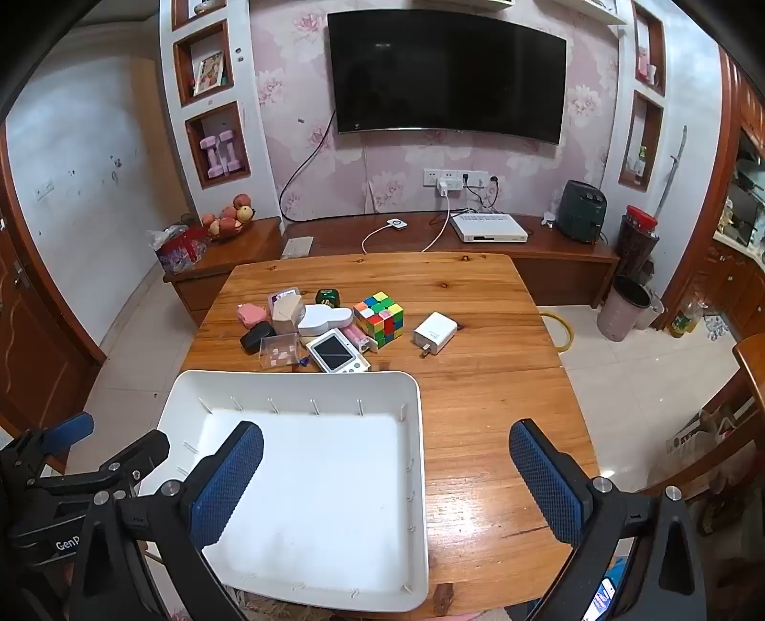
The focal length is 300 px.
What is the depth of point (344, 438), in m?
0.35
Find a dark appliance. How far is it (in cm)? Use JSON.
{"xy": [580, 216], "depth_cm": 113.4}
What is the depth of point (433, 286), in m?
0.55
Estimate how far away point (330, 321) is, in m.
0.44
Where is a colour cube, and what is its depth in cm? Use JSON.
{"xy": [381, 317], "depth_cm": 41.8}
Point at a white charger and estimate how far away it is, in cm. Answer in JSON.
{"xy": [434, 333], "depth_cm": 43.1}
